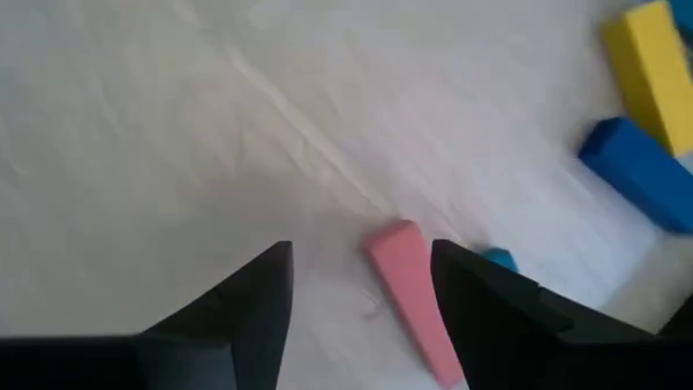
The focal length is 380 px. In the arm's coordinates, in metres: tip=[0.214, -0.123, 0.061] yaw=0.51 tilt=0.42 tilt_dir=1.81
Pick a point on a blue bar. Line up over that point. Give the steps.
Blue bar: at (641, 173)
Going straight down, the gripper lands at: (329, 247)
Error right in the image ≈ 0.157 m
Error up in the image ≈ 0.036 m
Image right, in the arm's axes = (cos(yaw), sin(yaw)) = (cos(0.51), sin(0.51)) = (0.873, 0.488)
Image up, in the arm's axes = (-sin(yaw), cos(yaw)) = (-0.488, 0.873)
Move = error right × image right + error up × image up = 0.157 × (0.873, 0.488) + 0.036 × (-0.488, 0.873) = (0.119, 0.108) m
Goal = tip + move = (0.214, -0.123) + (0.119, 0.108) = (0.333, -0.015) m
Distance to move = √(0.119² + 0.108²) = 0.161 m
Lined up to begin with (within 0.02 m)? 0.161 ≥ 0.02, so no
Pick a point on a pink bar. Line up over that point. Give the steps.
Pink bar: at (415, 300)
Going straight down, the gripper lands at: (329, 247)
Error right in the image ≈ 0.037 m
Error up in the image ≈ -0.023 m
Image right, in the arm's axes = (cos(yaw), sin(yaw)) = (cos(0.51), sin(0.51)) = (0.873, 0.488)
Image up, in the arm's axes = (-sin(yaw), cos(yaw)) = (-0.488, 0.873)
Move = error right × image right + error up × image up = 0.037 × (0.873, 0.488) + (-0.023) × (-0.488, 0.873) = (0.044, -0.002) m
Goal = tip + move = (0.214, -0.123) + (0.044, -0.002) = (0.258, -0.125) m
Distance to move = √(0.044² + (-0.002)²) = 0.044 m
Lined up to begin with (within 0.02 m)? 0.044 ≥ 0.02, so no
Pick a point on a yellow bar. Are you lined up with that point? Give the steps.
Yellow bar: at (647, 59)
Going straight down, the gripper lands at: (329, 247)
Error right in the image ≈ 0.158 m
Error up in the image ≈ 0.092 m
Image right, in the arm's axes = (cos(yaw), sin(yaw)) = (cos(0.51), sin(0.51)) = (0.873, 0.488)
Image up, in the arm's axes = (-sin(yaw), cos(yaw)) = (-0.488, 0.873)
Move = error right × image right + error up × image up = 0.158 × (0.873, 0.488) + 0.092 × (-0.488, 0.873) = (0.093, 0.157) m
Goal = tip + move = (0.214, -0.123) + (0.093, 0.157) = (0.307, 0.034) m
Distance to move = √(0.093² + 0.157²) = 0.182 m
Lined up (within 0.02 m)? 0.182 ≥ 0.02, so no
